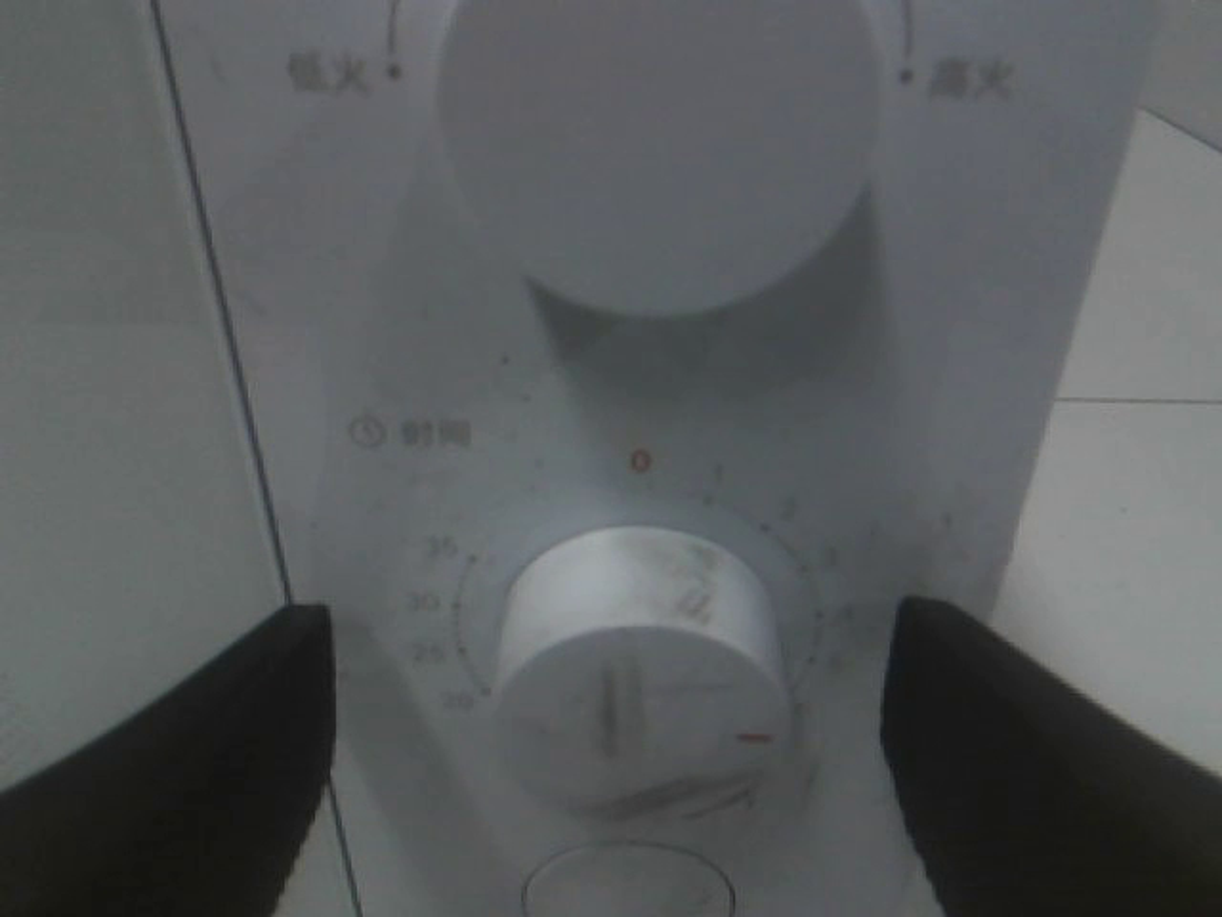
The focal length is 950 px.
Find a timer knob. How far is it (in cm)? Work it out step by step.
Location: (640, 681)
Opposite edges: (493, 686), (778, 639)
Span in pixels = sqrt((778 - 493)^2 + (686 - 639)^2) = 289 px
Real span: about 3.5 cm
Distance = focal length * real span / span in pixels = 950 * 3.5 / 289 = 11.5 cm
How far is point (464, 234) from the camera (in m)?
0.100
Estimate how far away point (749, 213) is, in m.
0.081
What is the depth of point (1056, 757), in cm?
8.2
